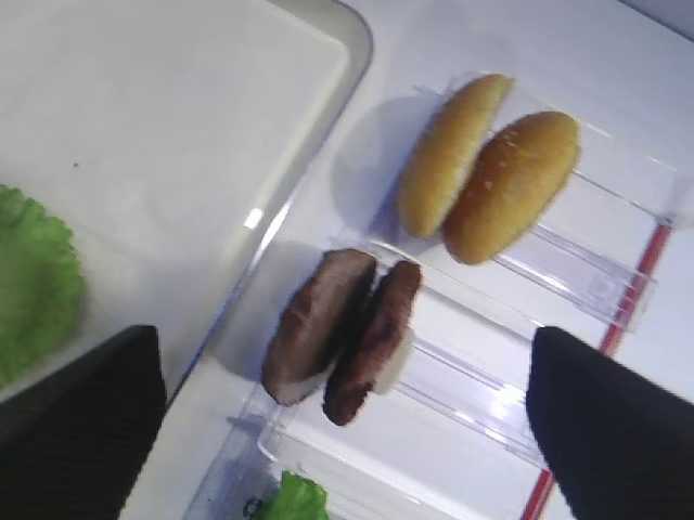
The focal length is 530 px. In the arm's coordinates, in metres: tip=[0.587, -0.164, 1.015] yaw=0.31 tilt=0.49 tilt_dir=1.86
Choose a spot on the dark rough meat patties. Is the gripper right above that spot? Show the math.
Dark rough meat patties: pixel (342, 339)
Spot straight below the gripper: (341, 326)
Error right in the image ≈ 0.000 m
Error up in the image ≈ -0.007 m
Image right, in the arm's axes = (cos(yaw), sin(yaw)) = (cos(0.31), sin(0.31)) = (0.952, 0.305)
Image up, in the arm's axes = (-sin(yaw), cos(yaw)) = (-0.305, 0.952)
Move = error right × image right + error up × image up = 0.000 × (0.952, 0.305) + (-0.007) × (-0.305, 0.952) = (0.002, -0.007) m
Target = tip + move = (0.587, -0.164) + (0.002, -0.007) = (0.589, -0.171) m
Length of the move = √(0.002² + (-0.007)²) = 0.007 m
Lined up (within 0.02 m)? 0.007 < 0.02, so yes
